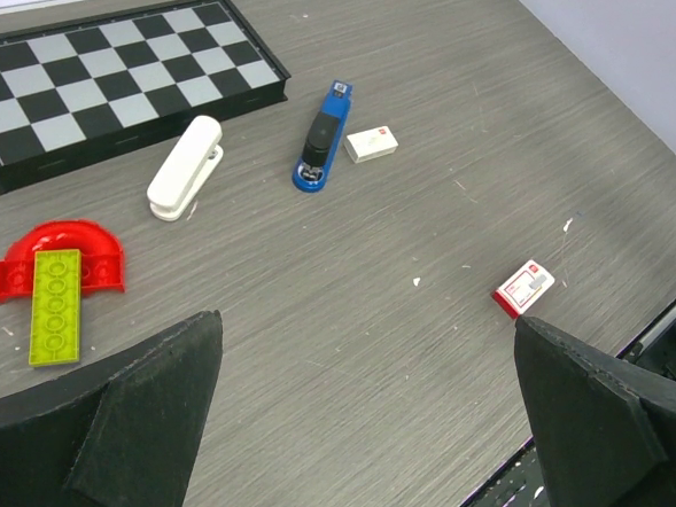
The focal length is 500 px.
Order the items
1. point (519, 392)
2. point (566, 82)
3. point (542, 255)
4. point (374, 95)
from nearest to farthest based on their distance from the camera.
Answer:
point (519, 392) → point (542, 255) → point (374, 95) → point (566, 82)

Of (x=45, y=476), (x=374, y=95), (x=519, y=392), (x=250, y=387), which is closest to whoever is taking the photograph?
(x=45, y=476)

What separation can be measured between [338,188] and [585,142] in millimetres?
387

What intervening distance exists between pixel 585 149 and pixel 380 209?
0.341 meters

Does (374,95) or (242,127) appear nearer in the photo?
(242,127)

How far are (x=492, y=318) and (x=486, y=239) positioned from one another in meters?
0.100

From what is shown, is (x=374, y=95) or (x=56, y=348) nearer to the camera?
(x=56, y=348)

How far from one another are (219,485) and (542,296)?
381 millimetres

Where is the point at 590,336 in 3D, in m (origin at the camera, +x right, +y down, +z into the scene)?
(0.282, 0.093, 0.531)

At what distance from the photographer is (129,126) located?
0.502 m

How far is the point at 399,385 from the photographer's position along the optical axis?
1.521 ft

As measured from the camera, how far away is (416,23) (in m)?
0.735

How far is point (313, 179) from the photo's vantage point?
54.2cm

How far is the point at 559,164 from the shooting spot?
0.652 meters

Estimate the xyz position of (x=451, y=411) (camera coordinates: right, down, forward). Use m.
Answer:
(0.108, 0.150, 0.460)

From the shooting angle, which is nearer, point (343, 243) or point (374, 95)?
point (343, 243)

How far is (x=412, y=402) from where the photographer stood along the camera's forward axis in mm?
459

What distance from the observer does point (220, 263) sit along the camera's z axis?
0.489 metres

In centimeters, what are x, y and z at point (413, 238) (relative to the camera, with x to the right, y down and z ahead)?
(8.5, -1.7, 54.8)

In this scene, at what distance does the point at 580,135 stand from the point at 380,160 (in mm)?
319

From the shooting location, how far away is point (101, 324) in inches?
17.33

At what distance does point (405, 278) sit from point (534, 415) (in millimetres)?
398

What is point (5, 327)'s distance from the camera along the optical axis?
1.392 ft
